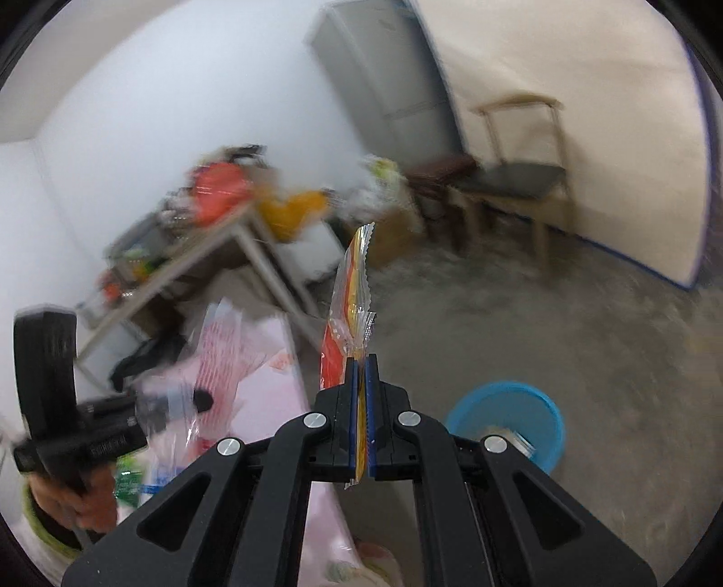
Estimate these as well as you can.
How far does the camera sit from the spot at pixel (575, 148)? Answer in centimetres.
The spot at pixel (575, 148) sits about 76.5cm away.

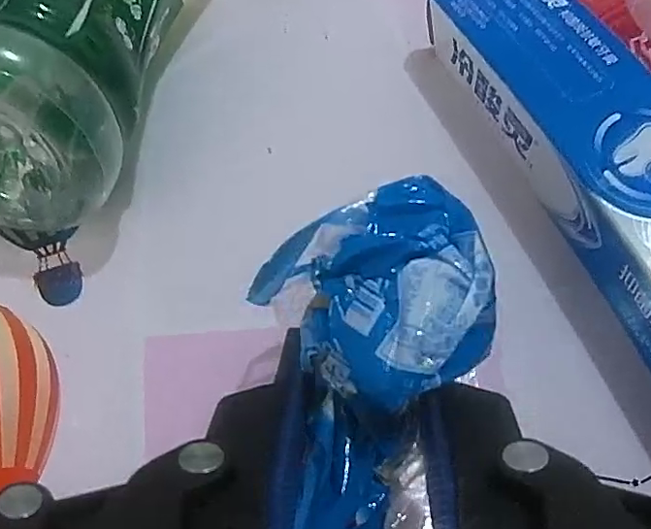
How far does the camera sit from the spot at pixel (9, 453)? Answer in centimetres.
The spot at pixel (9, 453) sits about 13.7cm away.

